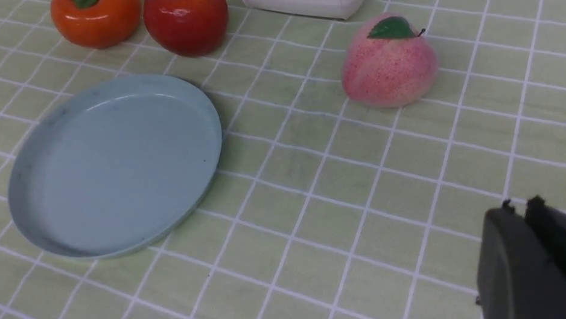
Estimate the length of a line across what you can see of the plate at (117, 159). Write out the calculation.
Actual size ≈ 18.8 cm
Edge pixels: (12, 218), (218, 118)
Size in pixels = √((218 - 12)² + (218 - 118)²) = 229 px
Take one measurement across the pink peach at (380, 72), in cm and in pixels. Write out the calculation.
Actual size ≈ 7.4 cm
Edge pixels: (354, 100), (417, 36)
Size in pixels = √((417 - 354)² + (100 - 36)²) = 90 px
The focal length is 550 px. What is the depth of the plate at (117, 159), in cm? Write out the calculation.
Distance from the camera = focal length · actual size / size in pixels = 550 · 18.8 / 229 = 45.2 cm
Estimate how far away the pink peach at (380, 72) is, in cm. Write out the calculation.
Distance from the camera = focal length · actual size / size in pixels = 550 · 7.4 / 90 = 45.2 cm
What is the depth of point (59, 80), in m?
0.58
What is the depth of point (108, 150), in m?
0.50
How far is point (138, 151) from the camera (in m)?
0.49
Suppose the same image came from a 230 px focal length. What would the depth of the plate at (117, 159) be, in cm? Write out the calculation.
Distance from the camera = focal length · actual size / size in pixels = 230 · 18.8 / 229 = 18.9 cm
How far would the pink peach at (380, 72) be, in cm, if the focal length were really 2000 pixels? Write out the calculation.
Distance from the camera = focal length · actual size / size in pixels = 2000 · 7.4 / 90 = 164.4 cm
